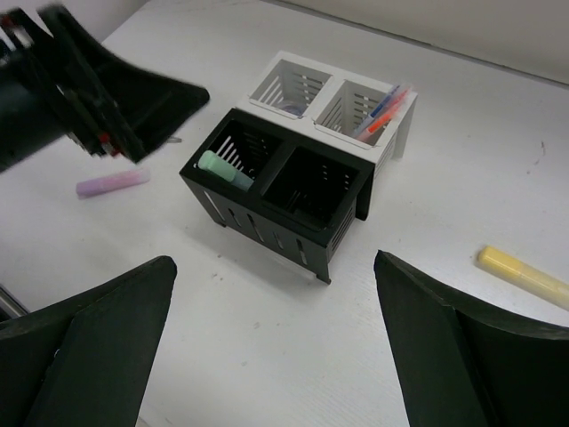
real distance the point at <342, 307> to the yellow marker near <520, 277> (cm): 20.7
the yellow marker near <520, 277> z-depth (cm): 40.0
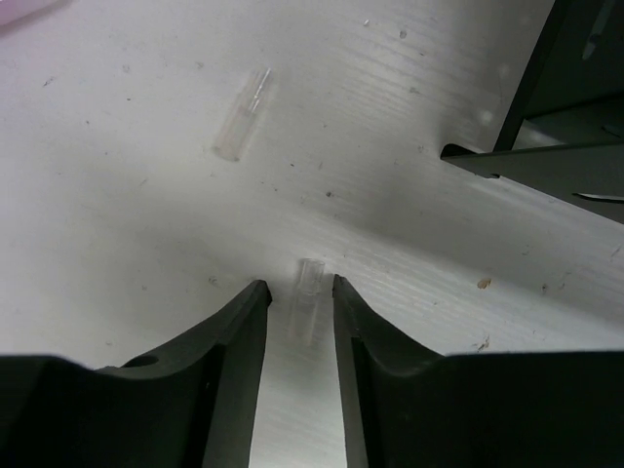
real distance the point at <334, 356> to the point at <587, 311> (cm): 10.4
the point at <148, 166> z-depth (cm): 14.4
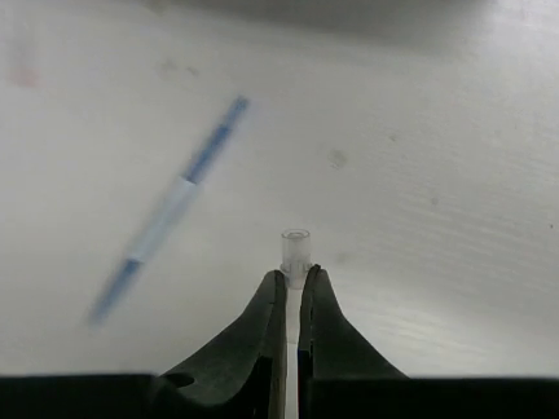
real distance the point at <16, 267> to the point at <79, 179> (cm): 6.2
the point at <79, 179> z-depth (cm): 26.1
